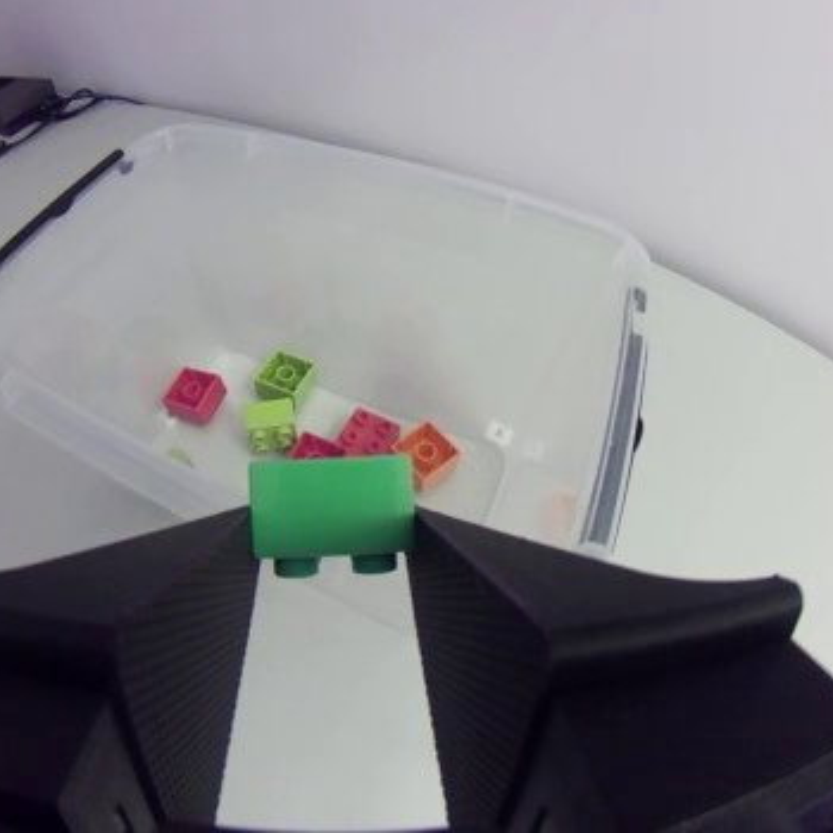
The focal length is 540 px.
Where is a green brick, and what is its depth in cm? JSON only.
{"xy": [332, 503], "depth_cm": 10.0}
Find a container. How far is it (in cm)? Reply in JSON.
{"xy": [258, 241], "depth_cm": 31.7}
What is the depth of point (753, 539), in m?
0.293
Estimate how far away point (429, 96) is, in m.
0.494
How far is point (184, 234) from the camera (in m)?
0.330
